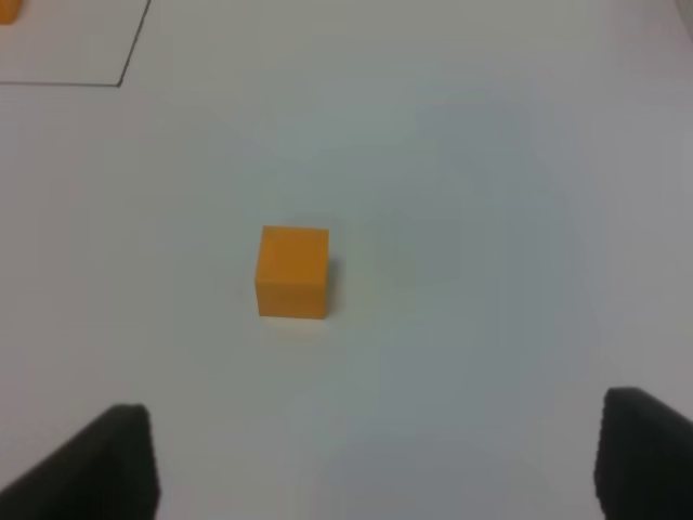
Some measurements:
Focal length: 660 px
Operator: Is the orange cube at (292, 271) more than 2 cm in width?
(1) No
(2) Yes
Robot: 2
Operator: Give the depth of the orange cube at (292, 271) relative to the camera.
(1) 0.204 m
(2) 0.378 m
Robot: 2
